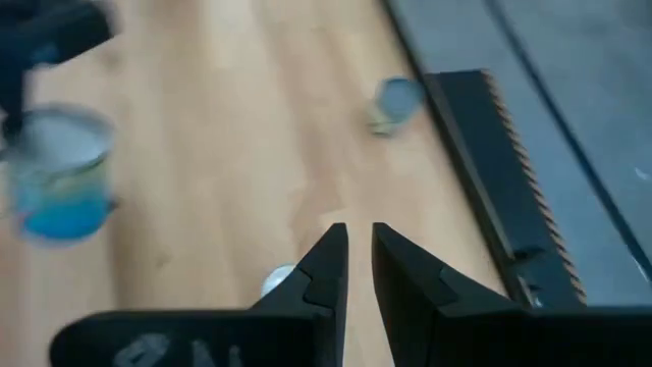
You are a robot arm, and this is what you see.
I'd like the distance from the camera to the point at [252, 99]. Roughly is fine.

About 21 inches.

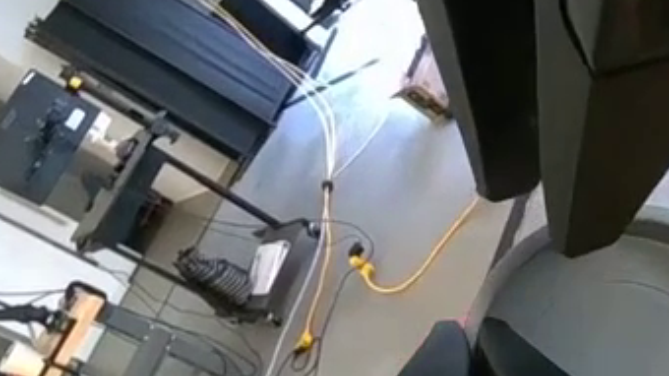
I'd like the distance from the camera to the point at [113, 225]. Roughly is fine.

About 117 inches.

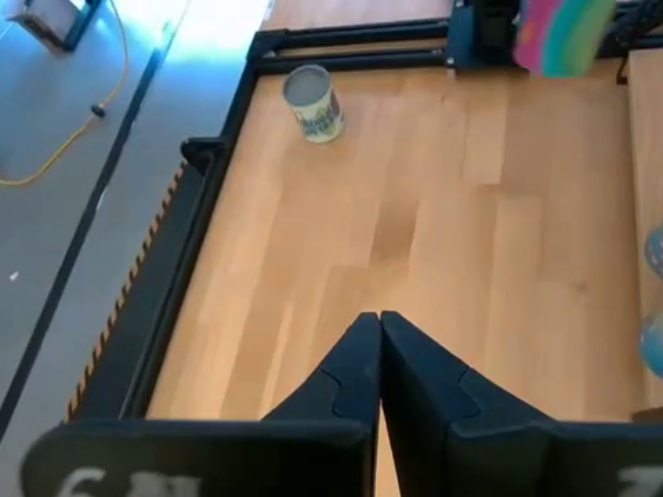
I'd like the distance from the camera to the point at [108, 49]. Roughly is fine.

About 97 inches.

